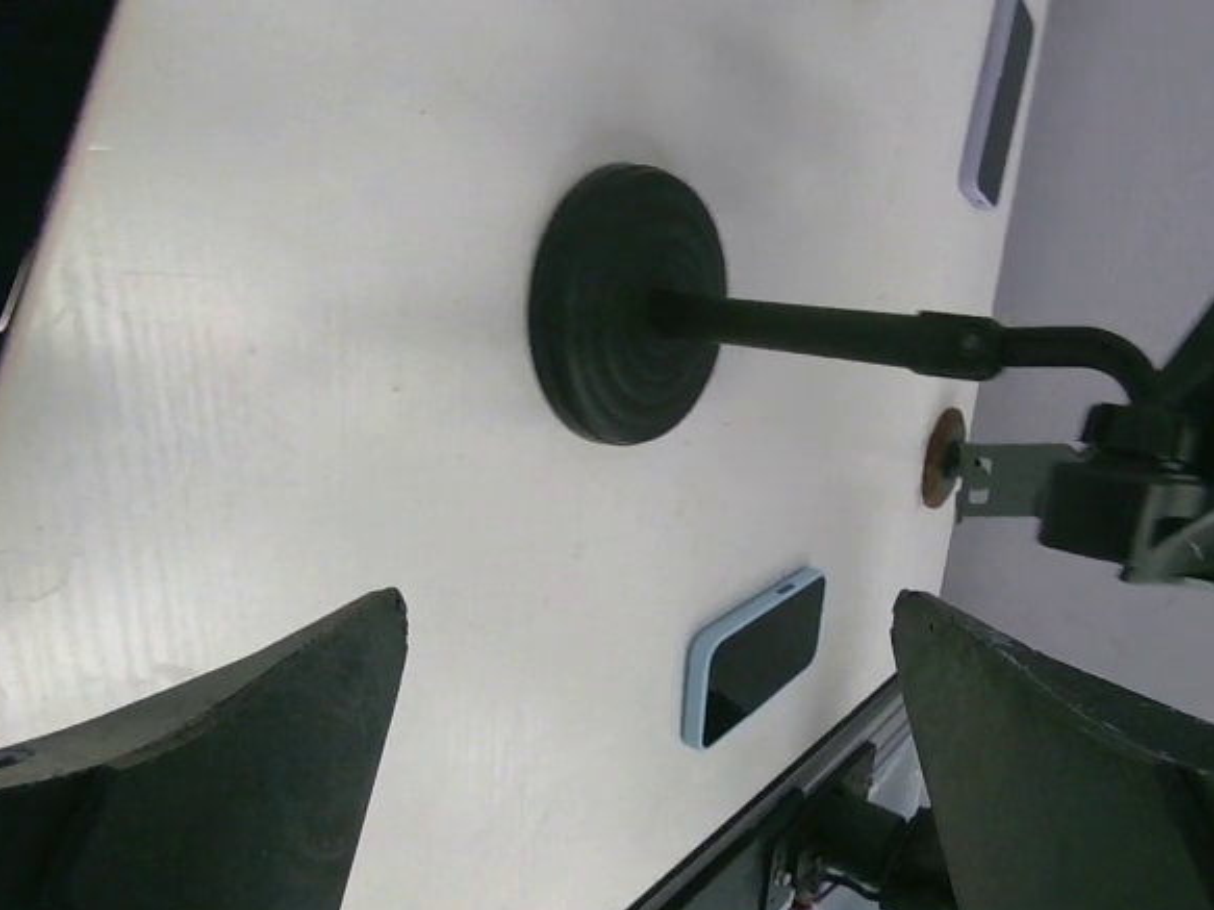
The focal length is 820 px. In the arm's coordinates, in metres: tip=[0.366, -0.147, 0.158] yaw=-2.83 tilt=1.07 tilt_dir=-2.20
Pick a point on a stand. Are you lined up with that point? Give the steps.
Stand: pixel (627, 302)
Where the gripper would land, going straight down: (231, 478)
Gap right in the picture ≈ 0.152 m
Gap up in the picture ≈ 0.036 m
Picture right, in the arm's axes = (cos(yaw), sin(yaw)) = (cos(-2.83), sin(-2.83)) = (-0.952, -0.307)
Picture up, in the arm's axes = (-sin(yaw), cos(yaw)) = (0.307, -0.952)
Move = gap right × picture right + gap up × picture up = 0.152 × (-0.952, -0.307) + 0.036 × (0.307, -0.952) = (-0.134, -0.081) m
New position = tip + move = (0.366, -0.147) + (-0.134, -0.081) = (0.232, -0.228) m
Length of the move = √((-0.134)² + (-0.081)²) = 0.157 m
Lined up (within 0.02 m)? 0.157 ≥ 0.02, so no
